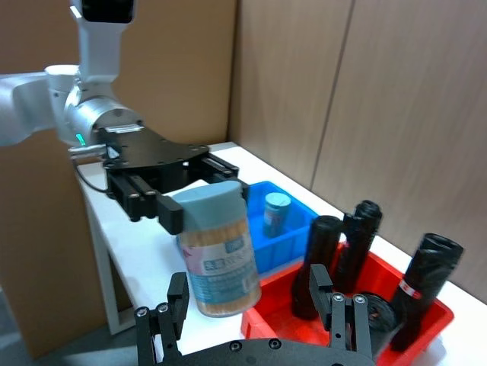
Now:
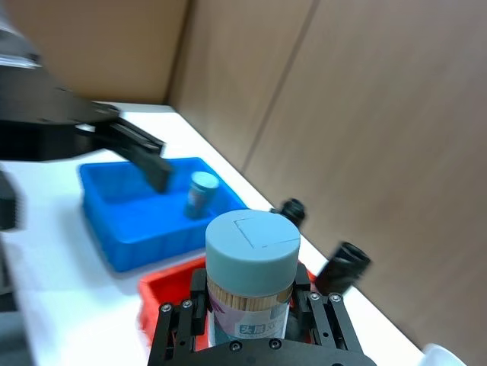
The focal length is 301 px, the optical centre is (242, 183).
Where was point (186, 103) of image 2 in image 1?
[246, 136]
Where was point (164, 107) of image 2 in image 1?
[228, 144]
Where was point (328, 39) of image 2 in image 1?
[369, 45]
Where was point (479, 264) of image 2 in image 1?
out of view
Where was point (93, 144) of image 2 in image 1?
[191, 176]
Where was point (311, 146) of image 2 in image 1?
[374, 149]
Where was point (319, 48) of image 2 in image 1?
[363, 56]
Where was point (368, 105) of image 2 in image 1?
[425, 96]
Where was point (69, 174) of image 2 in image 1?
hidden
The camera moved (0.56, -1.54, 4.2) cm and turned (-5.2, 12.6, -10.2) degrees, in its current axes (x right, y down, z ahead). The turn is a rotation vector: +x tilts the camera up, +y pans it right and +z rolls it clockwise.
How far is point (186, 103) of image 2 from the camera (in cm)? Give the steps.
In image 1: (246, 136)
Lens distortion: small
Corrected for the turn = (246, 136) rotated by (5.2, -12.6, 10.2) degrees = (190, 102)
Parallax in x = 190 − 186 = 4 px, too small to triangulate
Depth ≈ 88.7 cm
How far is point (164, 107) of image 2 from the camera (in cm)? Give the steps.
In image 1: (228, 144)
Lens distortion: small
Corrected for the turn = (228, 144) rotated by (5.2, -12.6, 10.2) degrees = (170, 106)
Parallax in x = 170 − 164 = 6 px, too small to triangulate
Depth ≈ 92.2 cm
